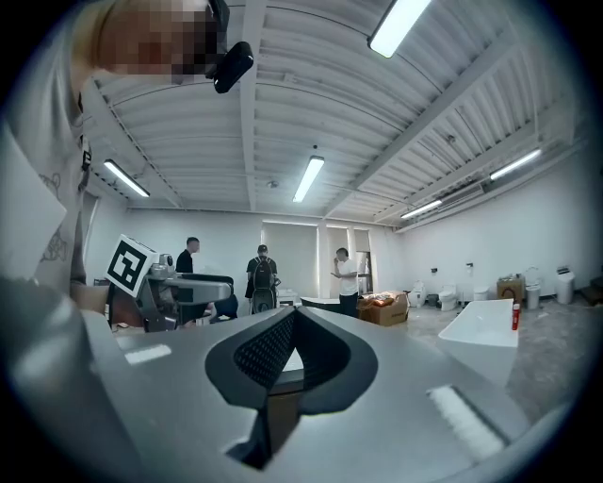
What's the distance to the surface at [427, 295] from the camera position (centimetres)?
334.0 cm
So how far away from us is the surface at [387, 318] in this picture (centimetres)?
245.3 cm
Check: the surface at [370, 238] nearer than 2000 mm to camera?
no
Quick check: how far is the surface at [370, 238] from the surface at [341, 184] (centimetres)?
247.4 cm
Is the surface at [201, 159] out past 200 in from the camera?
no
